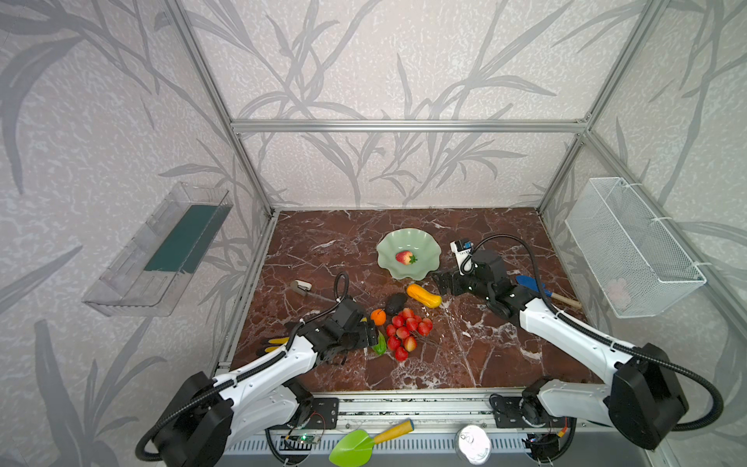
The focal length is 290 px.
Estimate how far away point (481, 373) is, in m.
0.823
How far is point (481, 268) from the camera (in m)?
0.645
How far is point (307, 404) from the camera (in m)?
0.660
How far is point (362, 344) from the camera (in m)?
0.753
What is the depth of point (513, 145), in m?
1.061
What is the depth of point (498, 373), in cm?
82.4
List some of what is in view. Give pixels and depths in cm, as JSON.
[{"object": "green yellow fake mango", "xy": [379, 348], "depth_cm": 82.9}, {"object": "red peach with leaf", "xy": [406, 258], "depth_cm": 102.9}, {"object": "red fake grape bunch", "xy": [404, 328], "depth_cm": 83.9}, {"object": "dark fake avocado", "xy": [395, 302], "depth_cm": 91.5}, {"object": "small fake orange", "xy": [378, 315], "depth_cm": 90.0}, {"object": "yellow orange fake mango", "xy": [432, 301], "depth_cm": 92.4}]
